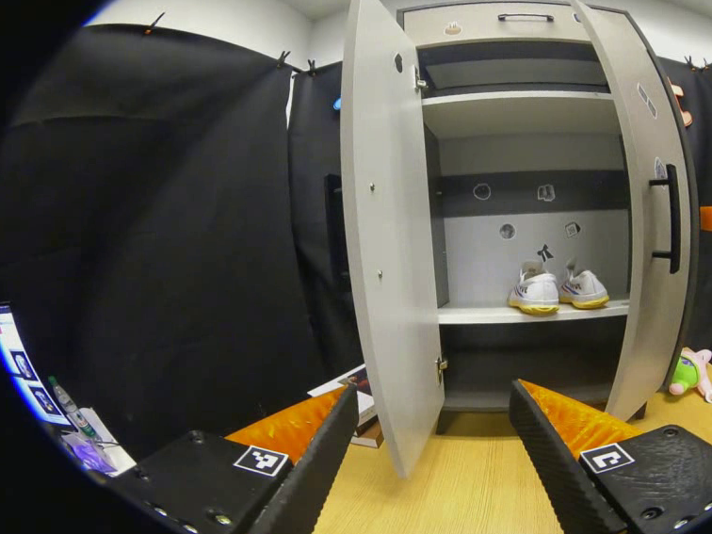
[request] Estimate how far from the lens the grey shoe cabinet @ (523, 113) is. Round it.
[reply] 0.46 m.
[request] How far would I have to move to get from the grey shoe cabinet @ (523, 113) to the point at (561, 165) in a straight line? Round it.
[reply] 0.23 m.
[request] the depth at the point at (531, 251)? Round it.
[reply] 0.66 m.
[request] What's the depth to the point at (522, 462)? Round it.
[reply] 0.40 m.
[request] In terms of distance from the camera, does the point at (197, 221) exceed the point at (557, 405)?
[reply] Yes.
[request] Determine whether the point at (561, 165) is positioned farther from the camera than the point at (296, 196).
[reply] No.
